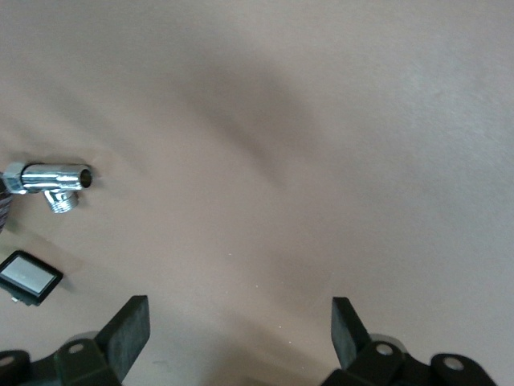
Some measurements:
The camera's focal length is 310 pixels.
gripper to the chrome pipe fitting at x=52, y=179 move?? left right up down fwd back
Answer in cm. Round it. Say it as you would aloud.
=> Fourteen centimetres to the left, seven centimetres up, seven centimetres forward
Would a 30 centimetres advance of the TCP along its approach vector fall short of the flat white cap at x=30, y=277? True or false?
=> False
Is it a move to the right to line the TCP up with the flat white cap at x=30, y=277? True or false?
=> False
